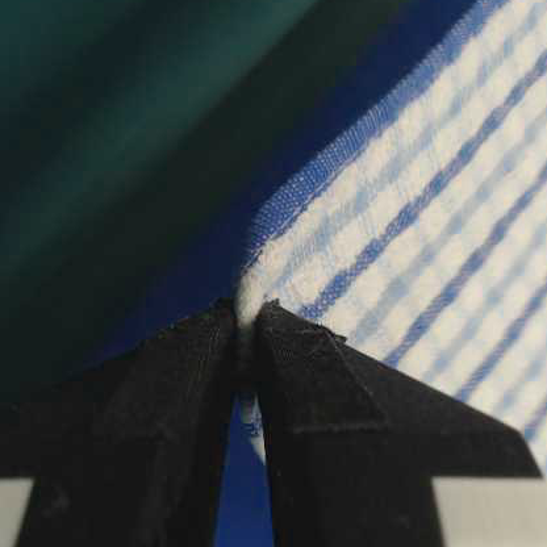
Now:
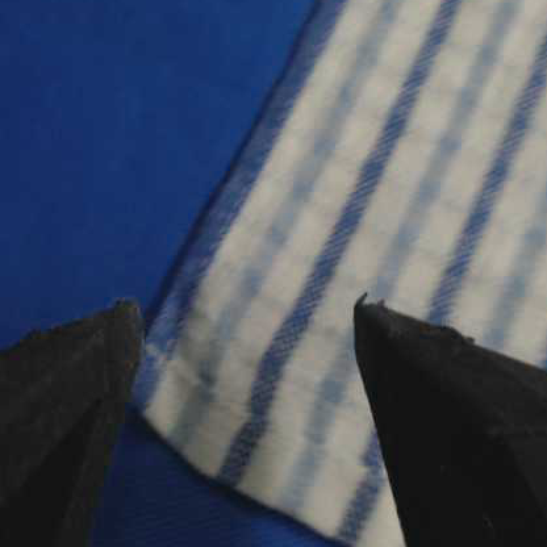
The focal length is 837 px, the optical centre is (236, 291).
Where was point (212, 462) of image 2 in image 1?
out of view
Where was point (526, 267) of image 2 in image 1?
out of view
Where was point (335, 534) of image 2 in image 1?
out of view
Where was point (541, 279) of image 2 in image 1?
out of view
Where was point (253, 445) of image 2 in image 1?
out of view
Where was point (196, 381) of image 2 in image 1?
out of view
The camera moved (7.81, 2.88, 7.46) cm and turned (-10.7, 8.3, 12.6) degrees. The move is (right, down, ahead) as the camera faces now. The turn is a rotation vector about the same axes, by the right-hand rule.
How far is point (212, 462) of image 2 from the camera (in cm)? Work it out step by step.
Match in image 1: out of view, so can't triangulate
Depth: about 17.0 cm
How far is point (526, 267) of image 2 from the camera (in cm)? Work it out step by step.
Match in image 1: out of view, so can't triangulate
Depth: about 17.4 cm
